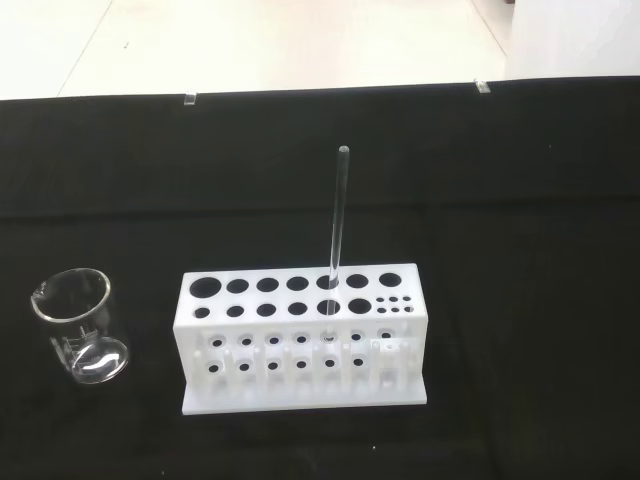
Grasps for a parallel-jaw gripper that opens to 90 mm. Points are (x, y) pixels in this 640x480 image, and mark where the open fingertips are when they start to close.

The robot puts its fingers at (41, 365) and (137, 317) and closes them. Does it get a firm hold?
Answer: No

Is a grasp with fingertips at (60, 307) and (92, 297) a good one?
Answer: No

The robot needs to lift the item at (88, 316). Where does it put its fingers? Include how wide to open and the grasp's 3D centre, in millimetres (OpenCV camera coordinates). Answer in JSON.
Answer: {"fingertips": [[31, 335], [127, 297]], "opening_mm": 89, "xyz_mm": [-229, 71, 582]}

